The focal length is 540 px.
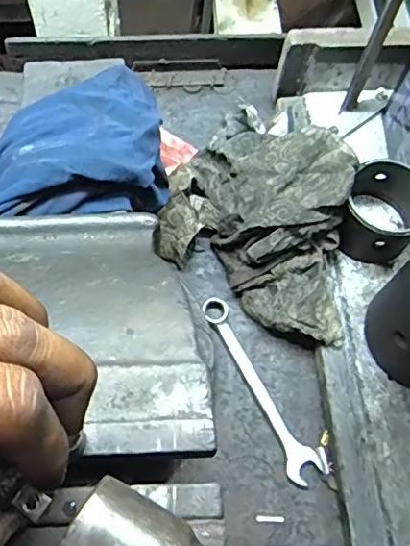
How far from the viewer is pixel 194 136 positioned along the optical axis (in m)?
0.704

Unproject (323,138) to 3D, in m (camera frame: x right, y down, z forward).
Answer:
(0.114, -0.131, 0.535)

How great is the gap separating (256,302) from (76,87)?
0.279 m

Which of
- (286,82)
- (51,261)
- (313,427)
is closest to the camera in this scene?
(51,261)

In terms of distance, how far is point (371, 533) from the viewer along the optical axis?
492 mm

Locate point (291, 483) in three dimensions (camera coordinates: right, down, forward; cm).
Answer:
(8.1, 20.0, 52.5)

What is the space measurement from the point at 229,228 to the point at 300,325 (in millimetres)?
123

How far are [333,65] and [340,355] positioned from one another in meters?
0.340

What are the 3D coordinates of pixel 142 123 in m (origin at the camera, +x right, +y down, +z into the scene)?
(-0.057, -0.137, 0.488)

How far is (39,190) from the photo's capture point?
0.421 meters

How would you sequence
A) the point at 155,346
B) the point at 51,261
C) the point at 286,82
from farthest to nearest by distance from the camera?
1. the point at 286,82
2. the point at 51,261
3. the point at 155,346

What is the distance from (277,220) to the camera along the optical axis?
525 millimetres

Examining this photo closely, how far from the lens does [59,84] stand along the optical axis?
0.512 metres

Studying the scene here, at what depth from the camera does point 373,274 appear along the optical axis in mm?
589

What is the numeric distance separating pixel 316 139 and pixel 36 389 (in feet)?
1.463

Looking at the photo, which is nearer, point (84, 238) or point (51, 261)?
point (51, 261)

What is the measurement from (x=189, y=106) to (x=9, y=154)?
323mm

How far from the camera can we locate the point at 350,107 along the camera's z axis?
0.667 metres

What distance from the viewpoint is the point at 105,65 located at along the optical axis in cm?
52.4

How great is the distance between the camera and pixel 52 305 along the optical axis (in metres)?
0.311

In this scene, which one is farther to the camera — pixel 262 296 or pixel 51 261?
pixel 262 296

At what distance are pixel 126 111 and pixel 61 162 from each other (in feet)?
0.319
